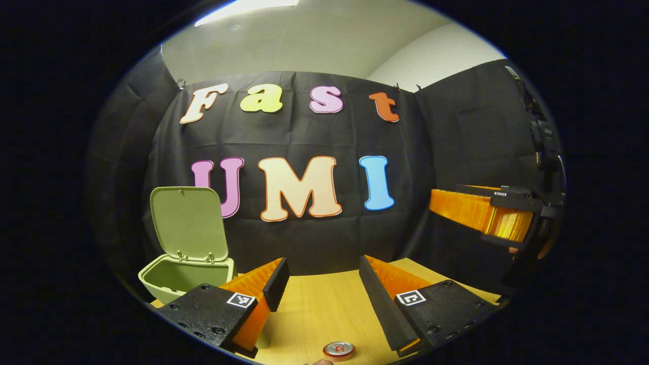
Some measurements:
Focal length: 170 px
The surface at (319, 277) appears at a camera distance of 60.2 cm.
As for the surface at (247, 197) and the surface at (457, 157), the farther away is the surface at (457, 157).
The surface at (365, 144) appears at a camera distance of 75.2 cm.
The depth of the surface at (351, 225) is 68.7 cm.
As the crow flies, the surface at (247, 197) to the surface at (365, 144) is 61.0 cm.
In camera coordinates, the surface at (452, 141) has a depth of 73.5 cm.
